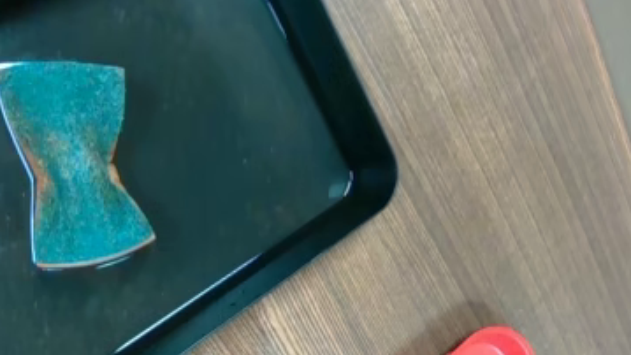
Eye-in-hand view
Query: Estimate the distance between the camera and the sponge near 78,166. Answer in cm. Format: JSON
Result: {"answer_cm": 26.1}
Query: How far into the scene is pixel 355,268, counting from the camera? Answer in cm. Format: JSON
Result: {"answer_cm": 36.5}
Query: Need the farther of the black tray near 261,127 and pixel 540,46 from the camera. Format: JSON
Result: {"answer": "pixel 540,46"}
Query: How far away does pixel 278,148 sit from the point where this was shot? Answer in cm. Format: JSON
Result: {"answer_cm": 34.1}
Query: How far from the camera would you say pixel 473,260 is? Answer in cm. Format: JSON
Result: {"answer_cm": 41.4}
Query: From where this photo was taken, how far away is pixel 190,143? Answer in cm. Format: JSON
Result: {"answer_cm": 31.7}
